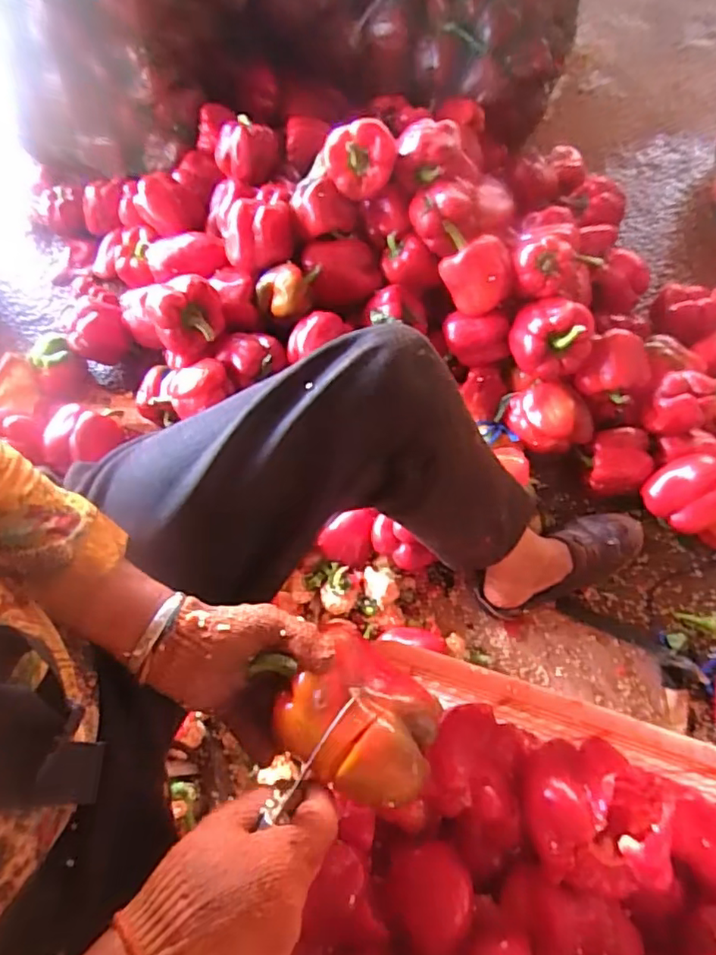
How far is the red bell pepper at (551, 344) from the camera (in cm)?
79.3
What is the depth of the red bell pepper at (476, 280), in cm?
80.0
